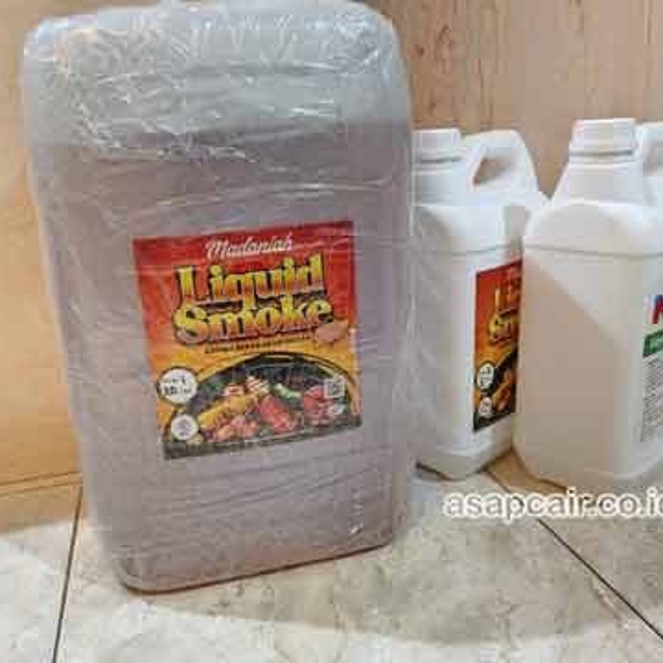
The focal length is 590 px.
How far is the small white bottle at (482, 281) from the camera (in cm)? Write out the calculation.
Edges: (478, 132), (478, 471)
Physical size: about 34.3 cm
Size in pixels = 471 - 132 = 339 px
Distance = focal length * physical size / size in pixels = 590 * 34.3 / 339 = 59.7 cm
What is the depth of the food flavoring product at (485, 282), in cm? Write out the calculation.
Edges: (457, 128), (461, 478)
Physical size: about 35.4 cm
Size in pixels = sqrt((461 - 457)^2 + (478 - 128)^2) = 350 px
Distance = focal length * physical size / size in pixels = 590 * 35.4 / 350 = 59.7 cm
